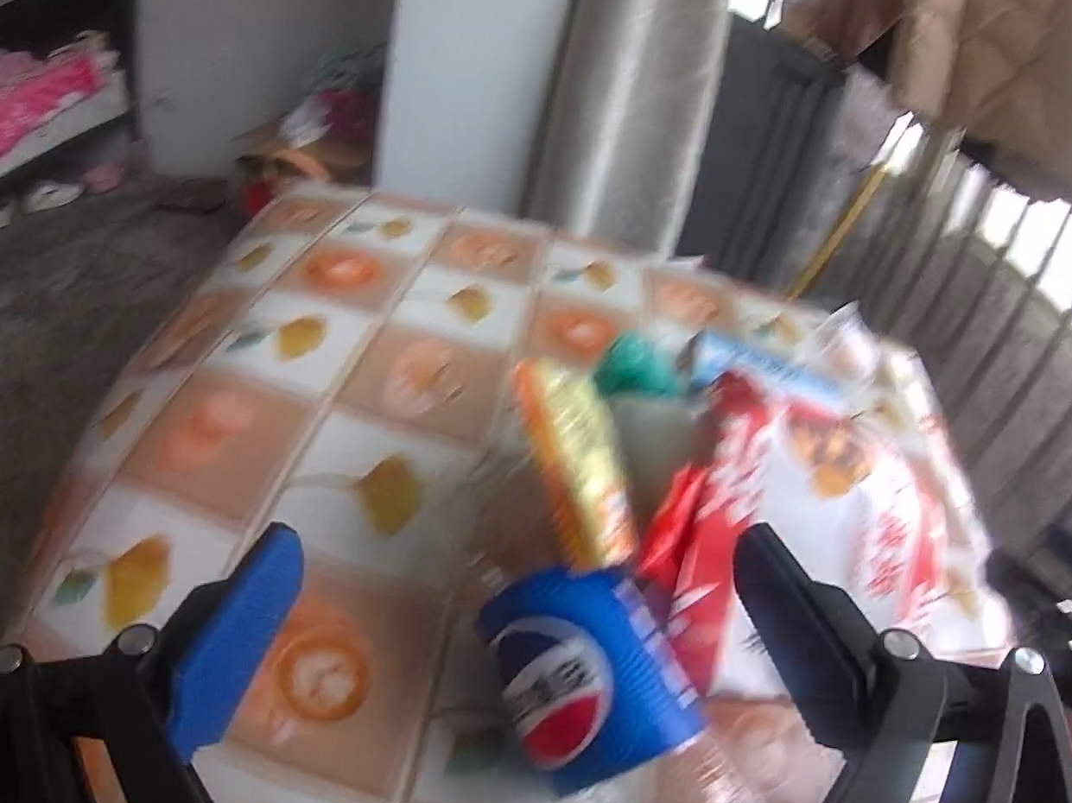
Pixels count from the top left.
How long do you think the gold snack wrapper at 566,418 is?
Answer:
0.078 m
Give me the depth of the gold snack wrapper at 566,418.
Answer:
0.190 m
